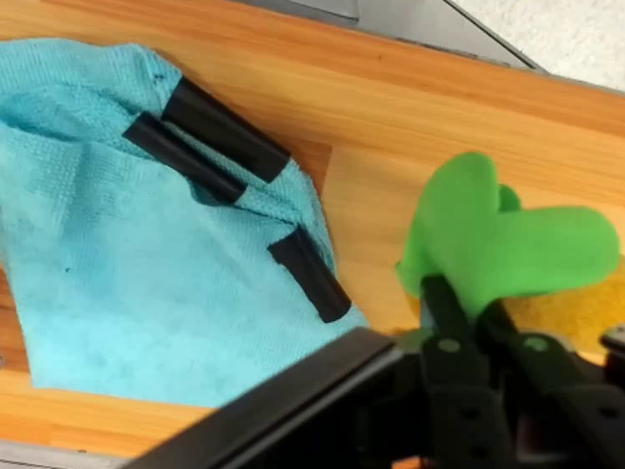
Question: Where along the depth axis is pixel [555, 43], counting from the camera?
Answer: 0.736 m

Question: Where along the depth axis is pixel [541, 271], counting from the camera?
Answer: 0.143 m

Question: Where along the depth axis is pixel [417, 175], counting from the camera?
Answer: 0.249 m

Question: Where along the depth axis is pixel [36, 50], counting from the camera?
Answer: 0.233 m

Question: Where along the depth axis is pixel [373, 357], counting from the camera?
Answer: 0.114 m

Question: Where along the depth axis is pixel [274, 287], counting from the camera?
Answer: 0.271 m

